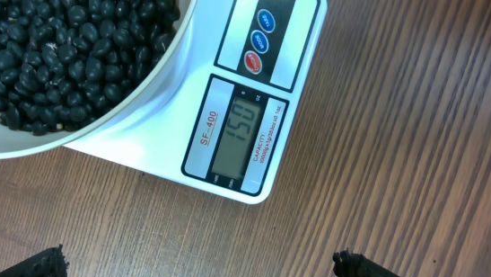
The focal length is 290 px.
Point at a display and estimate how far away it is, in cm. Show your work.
Location: (240, 129)
Endpoints: (226, 175), (249, 101)
Size in pixels = √((249 − 226)² + (175 − 101)²) = 77 px
Physical size ≈ 5.0 cm
Depth = focal length × physical size ÷ size in pixels = 290 × 5.0 ÷ 77 = 18.8 cm
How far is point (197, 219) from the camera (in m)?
0.210
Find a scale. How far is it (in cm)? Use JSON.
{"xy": [202, 138], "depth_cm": 18.8}
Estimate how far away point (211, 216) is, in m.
0.210
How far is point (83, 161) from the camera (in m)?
0.211
